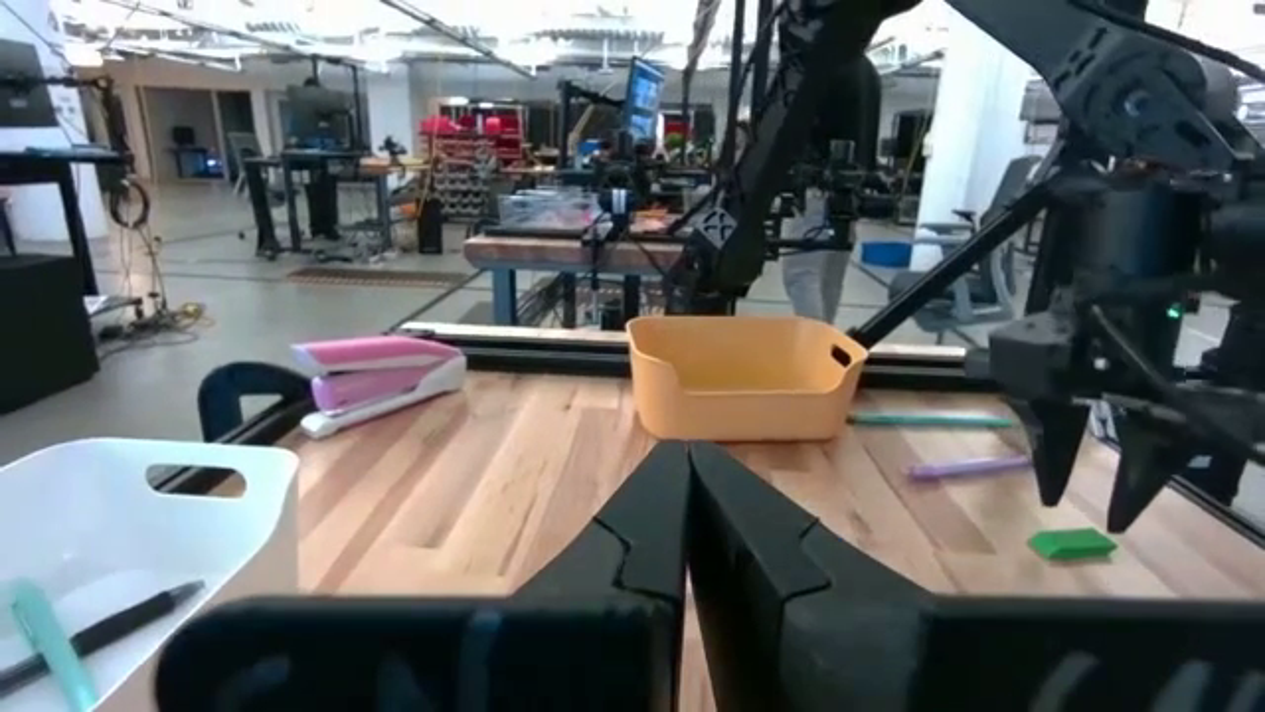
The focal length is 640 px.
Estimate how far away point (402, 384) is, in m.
0.599
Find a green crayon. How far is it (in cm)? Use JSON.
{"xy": [1074, 542], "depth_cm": 42.1}
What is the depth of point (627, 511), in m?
0.076
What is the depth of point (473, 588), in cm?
36.4
